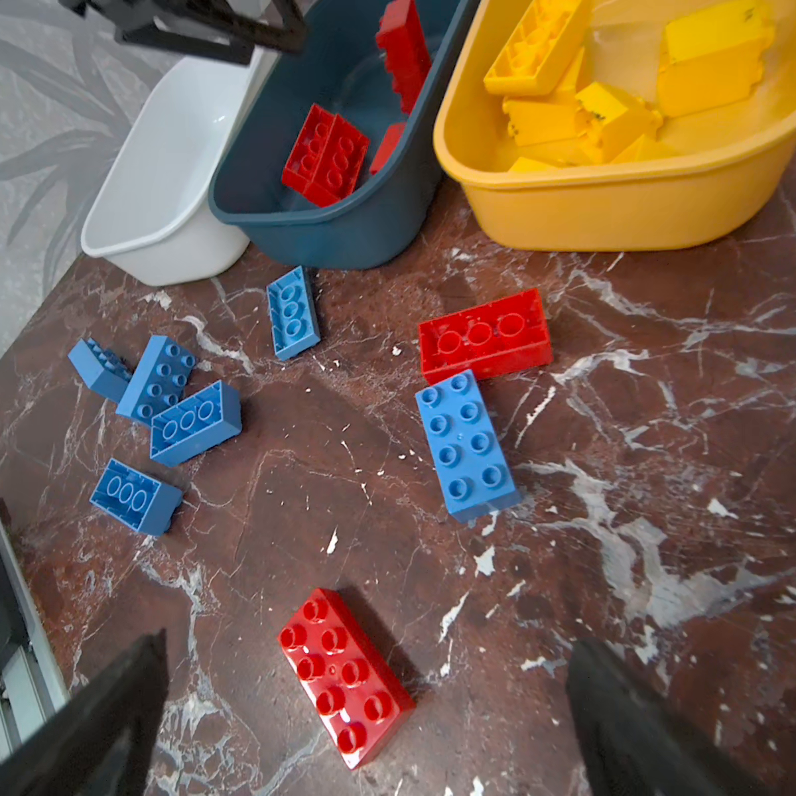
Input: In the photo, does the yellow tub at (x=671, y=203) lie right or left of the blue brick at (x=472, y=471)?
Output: Right
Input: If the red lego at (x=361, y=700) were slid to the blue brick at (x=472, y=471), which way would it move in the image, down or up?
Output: Up
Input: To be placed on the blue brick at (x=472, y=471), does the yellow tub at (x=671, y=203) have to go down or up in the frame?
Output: Down
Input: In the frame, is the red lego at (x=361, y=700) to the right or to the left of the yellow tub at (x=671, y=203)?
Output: Left
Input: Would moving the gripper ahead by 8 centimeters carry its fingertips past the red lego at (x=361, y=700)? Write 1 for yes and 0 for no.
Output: 1
